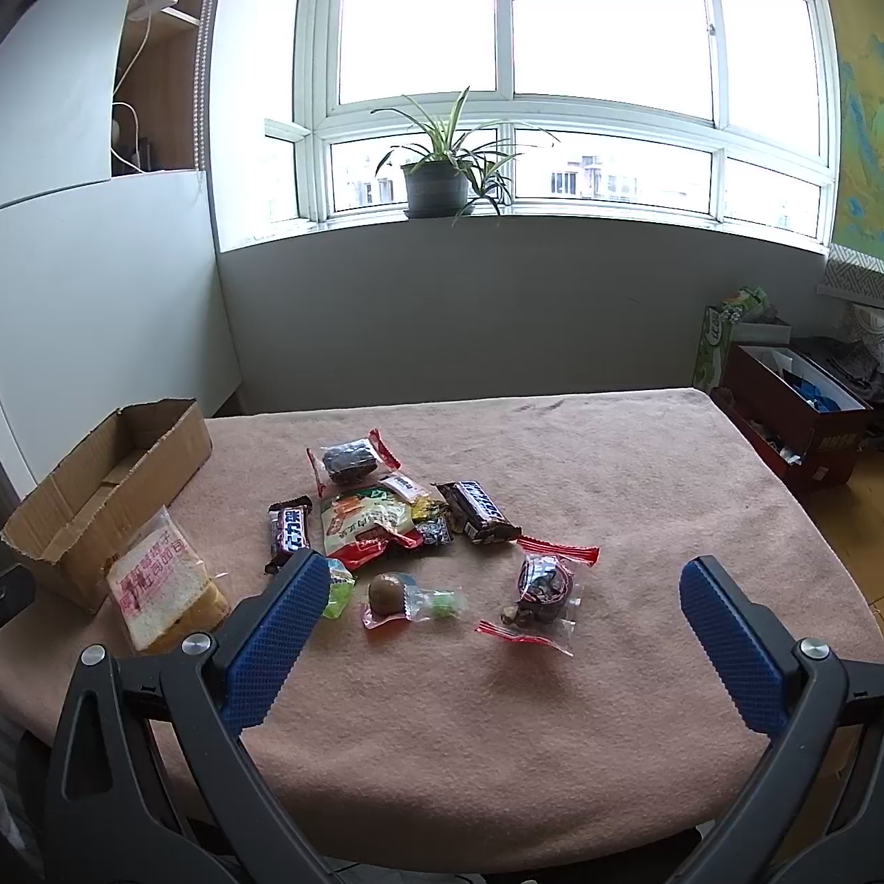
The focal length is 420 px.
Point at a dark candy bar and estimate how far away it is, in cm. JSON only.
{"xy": [478, 516], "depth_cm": 29.6}
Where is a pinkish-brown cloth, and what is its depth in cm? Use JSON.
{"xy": [436, 744], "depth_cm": 17.4}
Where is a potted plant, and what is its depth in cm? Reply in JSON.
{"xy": [439, 178], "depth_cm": 71.9}
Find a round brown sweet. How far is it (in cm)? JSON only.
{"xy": [386, 588], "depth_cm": 24.7}
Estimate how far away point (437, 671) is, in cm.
21.3
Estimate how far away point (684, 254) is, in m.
0.828
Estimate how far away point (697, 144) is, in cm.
128.2
